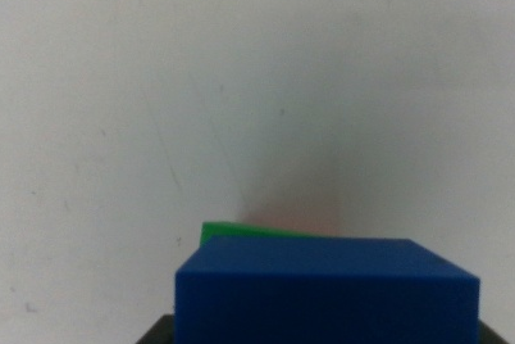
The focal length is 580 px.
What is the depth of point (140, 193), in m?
0.26
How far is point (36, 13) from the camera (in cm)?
26.7
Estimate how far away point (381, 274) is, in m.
0.11
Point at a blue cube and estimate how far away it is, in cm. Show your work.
Location: (326, 340)
Opposite edges: (174, 339), (477, 339)
Span in the image = 477 - 174 = 303 px
Actual span ≈ 5.3 cm
Depth = focal length · actual span / span in the image = 580 · 5.3 / 303 = 10.1 cm
